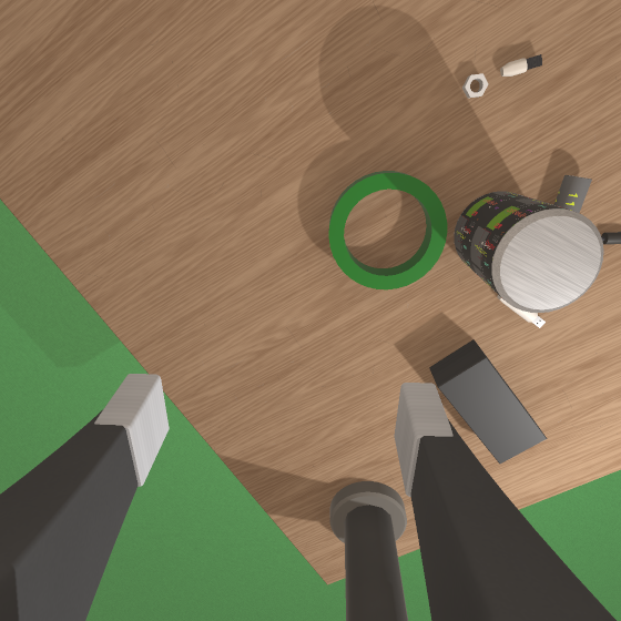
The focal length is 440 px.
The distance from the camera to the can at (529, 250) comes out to 294 millimetres.
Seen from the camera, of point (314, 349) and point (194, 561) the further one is point (194, 561).
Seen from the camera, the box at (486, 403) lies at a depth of 421 millimetres.
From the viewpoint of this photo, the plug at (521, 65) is 341 millimetres away.
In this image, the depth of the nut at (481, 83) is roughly 351 millimetres.
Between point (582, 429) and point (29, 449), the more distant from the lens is point (29, 449).
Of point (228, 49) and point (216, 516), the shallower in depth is point (228, 49).
